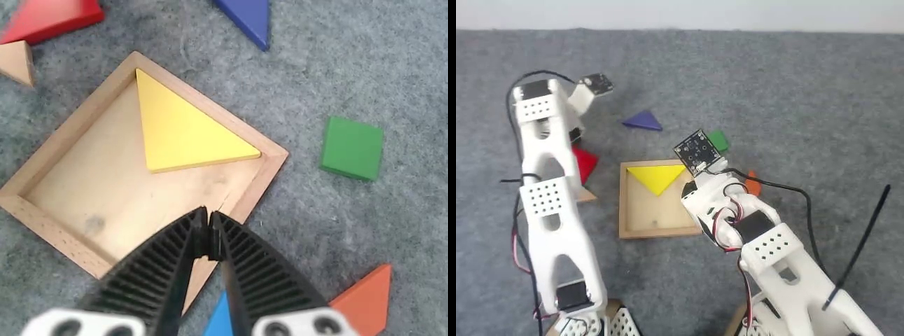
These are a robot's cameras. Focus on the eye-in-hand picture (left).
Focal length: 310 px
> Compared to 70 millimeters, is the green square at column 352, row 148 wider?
No
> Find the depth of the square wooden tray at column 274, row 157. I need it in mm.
195 millimeters
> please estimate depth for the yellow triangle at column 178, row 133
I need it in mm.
194 millimeters
